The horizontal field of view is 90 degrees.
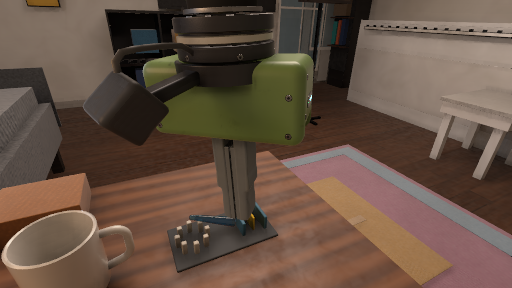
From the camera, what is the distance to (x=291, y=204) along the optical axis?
520 mm

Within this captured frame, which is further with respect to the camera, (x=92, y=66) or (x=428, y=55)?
(x=92, y=66)

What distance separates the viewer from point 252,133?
167 millimetres

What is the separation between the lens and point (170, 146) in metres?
2.495

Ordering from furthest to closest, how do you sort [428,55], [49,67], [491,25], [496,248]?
1. [49,67]
2. [428,55]
3. [491,25]
4. [496,248]

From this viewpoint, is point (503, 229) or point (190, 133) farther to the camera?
point (503, 229)

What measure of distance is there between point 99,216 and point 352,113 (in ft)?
11.304

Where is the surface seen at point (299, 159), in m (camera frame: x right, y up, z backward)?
(0.382, -0.136, -2.273)

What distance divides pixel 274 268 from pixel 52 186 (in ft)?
1.389

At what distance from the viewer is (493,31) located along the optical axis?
234.0 centimetres

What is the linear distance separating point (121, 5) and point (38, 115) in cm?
220.3

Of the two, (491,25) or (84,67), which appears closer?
(491,25)

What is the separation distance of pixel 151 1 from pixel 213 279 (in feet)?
12.702

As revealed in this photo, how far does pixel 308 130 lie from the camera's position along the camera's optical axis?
9.595 feet

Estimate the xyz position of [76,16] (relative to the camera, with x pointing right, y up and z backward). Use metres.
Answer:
(-2.156, 1.531, -3.109)

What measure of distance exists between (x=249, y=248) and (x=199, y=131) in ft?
0.983

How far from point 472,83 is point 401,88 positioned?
747 mm

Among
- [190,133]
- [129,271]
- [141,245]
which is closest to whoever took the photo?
[190,133]

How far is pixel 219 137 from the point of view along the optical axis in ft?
0.585

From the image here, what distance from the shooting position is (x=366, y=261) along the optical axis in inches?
15.79

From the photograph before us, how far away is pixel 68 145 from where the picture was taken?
246.8cm

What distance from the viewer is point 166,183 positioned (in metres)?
0.576

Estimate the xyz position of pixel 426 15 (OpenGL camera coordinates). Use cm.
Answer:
(235.3, 177.4, -357.3)
